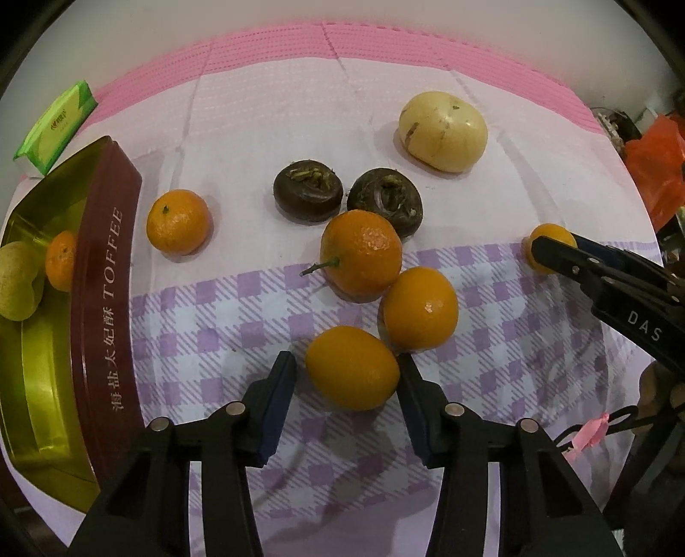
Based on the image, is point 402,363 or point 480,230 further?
point 480,230

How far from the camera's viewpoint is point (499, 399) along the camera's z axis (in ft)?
0.44

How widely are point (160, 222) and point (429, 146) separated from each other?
0.562 feet

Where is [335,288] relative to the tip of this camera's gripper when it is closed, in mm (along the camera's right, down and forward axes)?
(-4, -35, 11)

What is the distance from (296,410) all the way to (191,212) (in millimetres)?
118

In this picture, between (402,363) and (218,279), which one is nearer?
(402,363)

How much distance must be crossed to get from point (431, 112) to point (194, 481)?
0.891 ft

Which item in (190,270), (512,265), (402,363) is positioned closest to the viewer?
(402,363)

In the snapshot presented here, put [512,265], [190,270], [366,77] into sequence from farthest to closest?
[366,77]
[512,265]
[190,270]

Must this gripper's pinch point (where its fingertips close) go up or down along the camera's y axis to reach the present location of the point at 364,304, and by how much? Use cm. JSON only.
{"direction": "up", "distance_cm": 2.7}

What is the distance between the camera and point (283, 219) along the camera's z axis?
150 mm

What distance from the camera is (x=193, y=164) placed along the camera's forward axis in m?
0.16

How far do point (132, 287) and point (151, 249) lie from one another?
1.10 inches

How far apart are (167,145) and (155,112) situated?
0.257 feet

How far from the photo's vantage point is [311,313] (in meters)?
0.14

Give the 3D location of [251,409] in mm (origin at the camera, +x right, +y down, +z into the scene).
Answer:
(-30, 39, 76)

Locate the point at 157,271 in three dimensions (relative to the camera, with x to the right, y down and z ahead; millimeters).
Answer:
(-115, -12, 134)

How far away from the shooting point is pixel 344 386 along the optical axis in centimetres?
10.0

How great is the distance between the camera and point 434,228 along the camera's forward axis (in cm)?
16.0

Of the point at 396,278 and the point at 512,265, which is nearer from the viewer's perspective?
the point at 396,278

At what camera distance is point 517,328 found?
0.15 metres

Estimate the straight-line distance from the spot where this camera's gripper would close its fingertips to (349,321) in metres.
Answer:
0.02

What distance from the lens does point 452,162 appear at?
156 mm

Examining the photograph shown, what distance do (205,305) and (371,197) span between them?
108 millimetres

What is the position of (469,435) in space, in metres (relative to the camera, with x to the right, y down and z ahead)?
(0.036, 0.042, 0.061)

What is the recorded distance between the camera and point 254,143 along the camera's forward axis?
165 millimetres

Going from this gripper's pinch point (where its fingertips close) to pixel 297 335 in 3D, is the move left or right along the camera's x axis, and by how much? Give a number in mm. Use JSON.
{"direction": "left", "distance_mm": 24}
